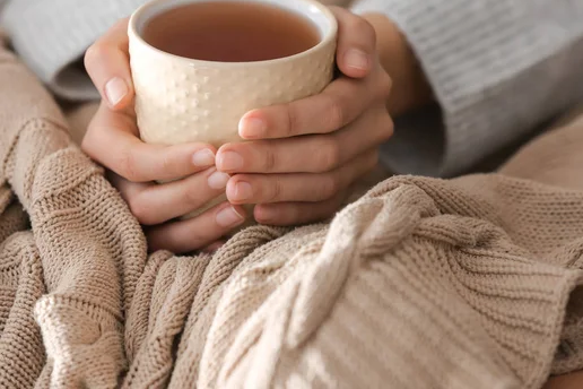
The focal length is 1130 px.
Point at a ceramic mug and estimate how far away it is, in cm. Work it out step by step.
Location: (223, 84)
Edges: (135, 102), (336, 32)
Apparent size = √((336 - 135)² + (102 - 32)²) = 213 px
Actual size ≈ 9.6 cm
Depth = focal length · actual size / apparent size = 1130 · 9.6 / 213 = 50.9 cm
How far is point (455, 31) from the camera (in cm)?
70.2
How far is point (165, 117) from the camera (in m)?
0.520
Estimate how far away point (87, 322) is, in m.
0.485
